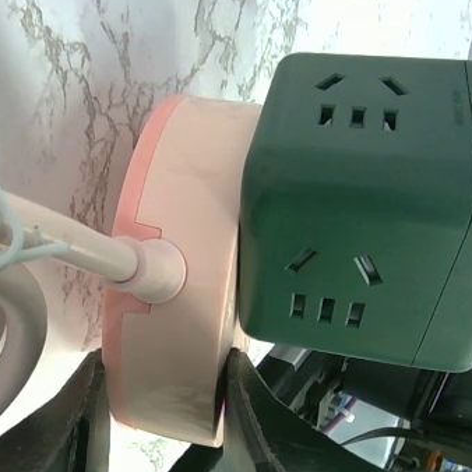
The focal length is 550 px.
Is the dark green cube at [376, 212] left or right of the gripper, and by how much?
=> 4.0 cm to the right
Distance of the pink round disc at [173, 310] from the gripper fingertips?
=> 3.2 cm
